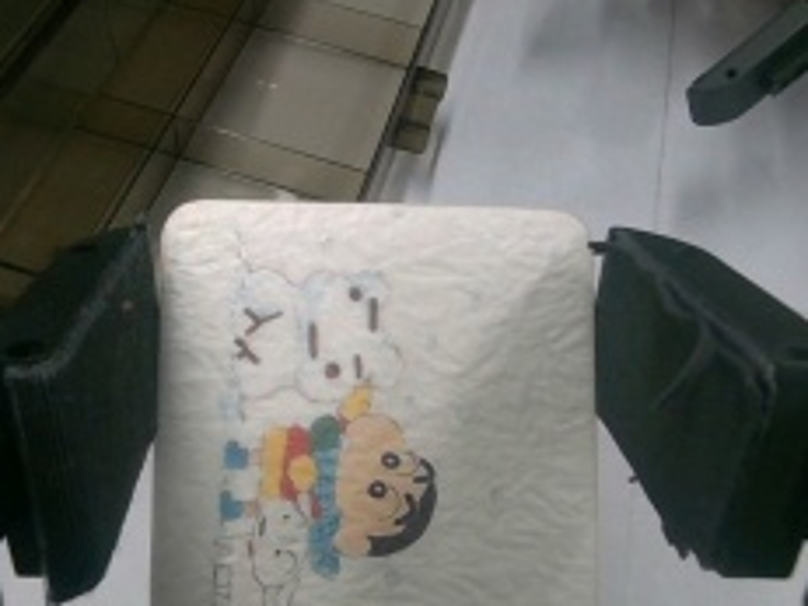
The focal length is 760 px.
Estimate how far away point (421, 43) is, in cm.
25.0
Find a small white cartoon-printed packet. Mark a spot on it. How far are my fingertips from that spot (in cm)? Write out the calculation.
Where the fingertips would meet: pixel (359, 321), depth ~ 10.8 cm
Small white cartoon-printed packet: pixel (379, 481), depth ~ 8.8 cm
Ahead = object depth - fingertip depth = 8.8 - 10.8 = -2.0 cm
Right of the fingertips ~ 0.2 cm
Down from the fingertips ~ 1.9 cm
Distance = sqrt(ahead**2 + right**2 + down**2) = sqrt((-2.0)**2 + 0.2**2 + 1.9**2) = 2.8 cm
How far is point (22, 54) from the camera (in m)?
0.177
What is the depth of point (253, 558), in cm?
8.7
